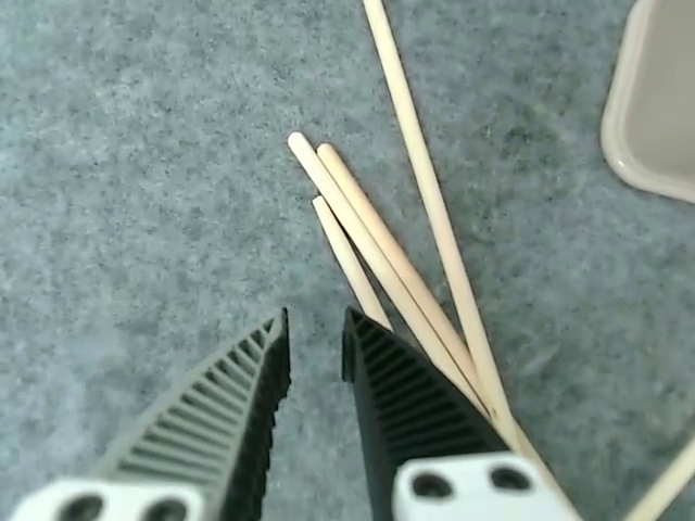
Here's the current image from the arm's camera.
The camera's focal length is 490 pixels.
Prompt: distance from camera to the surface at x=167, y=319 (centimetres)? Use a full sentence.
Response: The surface at x=167, y=319 lies at roughly 15.4 centimetres from the camera.

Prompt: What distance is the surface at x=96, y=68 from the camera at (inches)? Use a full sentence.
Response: The range from the camera to the surface at x=96, y=68 is 6.4 inches.

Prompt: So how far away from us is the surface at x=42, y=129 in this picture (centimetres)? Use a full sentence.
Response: The range from the camera to the surface at x=42, y=129 is 16.0 centimetres.

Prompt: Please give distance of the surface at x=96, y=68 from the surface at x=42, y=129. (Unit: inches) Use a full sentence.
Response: In the real scene, the surface at x=96, y=68 and the surface at x=42, y=129 are separated by 1.0 inches, point to point.

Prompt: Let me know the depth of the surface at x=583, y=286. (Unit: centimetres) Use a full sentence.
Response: From where the picture was taken, the surface at x=583, y=286 is about 15.9 centimetres away.

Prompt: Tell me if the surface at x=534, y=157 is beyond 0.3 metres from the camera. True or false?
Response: false

